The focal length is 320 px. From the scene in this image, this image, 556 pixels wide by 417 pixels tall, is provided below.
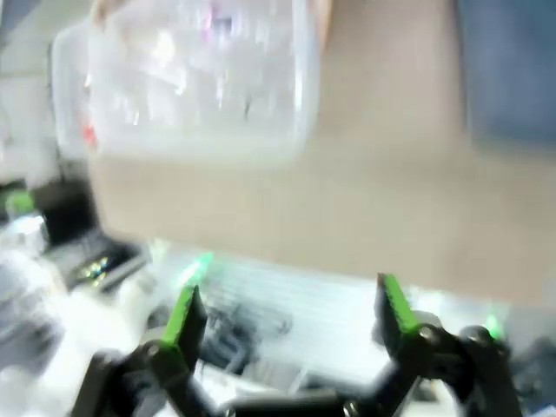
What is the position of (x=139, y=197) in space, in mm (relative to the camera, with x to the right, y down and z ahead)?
(-383, -45, 786)

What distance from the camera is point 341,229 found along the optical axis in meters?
0.553

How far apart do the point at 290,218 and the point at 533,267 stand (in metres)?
0.460

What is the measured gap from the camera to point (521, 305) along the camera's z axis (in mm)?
443

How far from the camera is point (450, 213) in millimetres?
459

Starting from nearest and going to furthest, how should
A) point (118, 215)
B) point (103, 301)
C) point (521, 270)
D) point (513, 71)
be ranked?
1. point (513, 71)
2. point (521, 270)
3. point (103, 301)
4. point (118, 215)

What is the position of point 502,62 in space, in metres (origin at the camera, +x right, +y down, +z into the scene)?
(0.321, -0.221, 0.342)

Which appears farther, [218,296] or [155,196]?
[218,296]

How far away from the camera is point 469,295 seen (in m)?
0.482

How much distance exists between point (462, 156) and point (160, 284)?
2.593 feet

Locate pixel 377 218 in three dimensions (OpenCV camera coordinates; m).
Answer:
(0.161, 0.007, 0.517)

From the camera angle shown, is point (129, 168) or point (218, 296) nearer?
point (129, 168)

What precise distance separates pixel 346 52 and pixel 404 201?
25.7 centimetres

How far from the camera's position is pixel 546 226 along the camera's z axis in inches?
15.21

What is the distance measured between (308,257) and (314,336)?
13.05 inches

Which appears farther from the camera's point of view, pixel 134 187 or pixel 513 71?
pixel 134 187

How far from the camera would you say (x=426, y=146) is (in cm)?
44.4

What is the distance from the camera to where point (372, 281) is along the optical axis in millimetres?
560

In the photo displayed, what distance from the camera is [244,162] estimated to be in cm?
59.3

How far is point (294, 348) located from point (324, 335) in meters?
0.127

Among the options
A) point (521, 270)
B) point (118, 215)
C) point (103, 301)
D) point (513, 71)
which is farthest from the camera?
point (118, 215)

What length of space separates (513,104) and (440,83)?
0.395 feet

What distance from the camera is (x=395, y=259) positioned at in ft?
1.726
